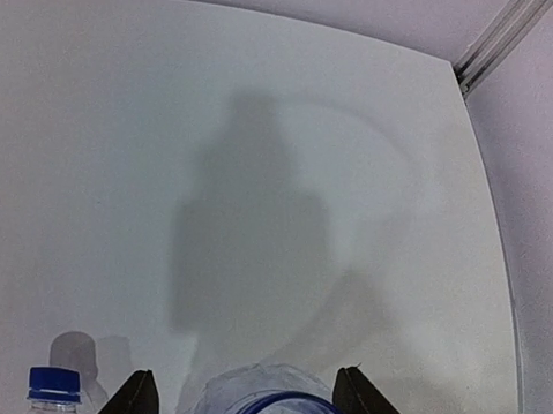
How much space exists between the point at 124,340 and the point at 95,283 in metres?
0.04

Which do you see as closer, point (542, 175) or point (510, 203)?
point (542, 175)

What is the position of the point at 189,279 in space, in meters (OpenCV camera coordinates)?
(-0.057, 0.049, 0.256)

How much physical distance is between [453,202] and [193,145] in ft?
0.80

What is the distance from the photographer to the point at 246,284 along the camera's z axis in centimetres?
26.7

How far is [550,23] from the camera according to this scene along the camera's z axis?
338 millimetres

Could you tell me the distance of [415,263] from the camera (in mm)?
313

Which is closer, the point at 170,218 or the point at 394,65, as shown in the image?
the point at 170,218

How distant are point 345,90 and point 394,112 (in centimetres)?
5.4

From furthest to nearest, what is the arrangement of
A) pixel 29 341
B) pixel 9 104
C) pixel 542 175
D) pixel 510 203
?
pixel 510 203, pixel 542 175, pixel 9 104, pixel 29 341

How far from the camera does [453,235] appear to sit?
1.104ft

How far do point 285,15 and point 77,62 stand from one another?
0.746 feet

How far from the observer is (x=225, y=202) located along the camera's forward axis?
0.29m

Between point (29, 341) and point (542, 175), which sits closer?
point (29, 341)

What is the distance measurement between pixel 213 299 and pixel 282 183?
0.10m

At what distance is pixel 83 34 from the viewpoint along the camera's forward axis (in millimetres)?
311

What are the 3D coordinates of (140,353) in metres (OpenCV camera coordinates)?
(-0.085, 0.094, 0.228)

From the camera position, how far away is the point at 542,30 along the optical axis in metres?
0.35

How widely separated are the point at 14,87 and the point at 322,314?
31.0 centimetres

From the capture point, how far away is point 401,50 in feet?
1.39

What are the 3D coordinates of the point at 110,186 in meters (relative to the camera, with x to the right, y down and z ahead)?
(-0.119, -0.014, 0.265)

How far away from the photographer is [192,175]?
287 mm

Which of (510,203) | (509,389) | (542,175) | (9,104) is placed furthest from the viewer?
(510,203)
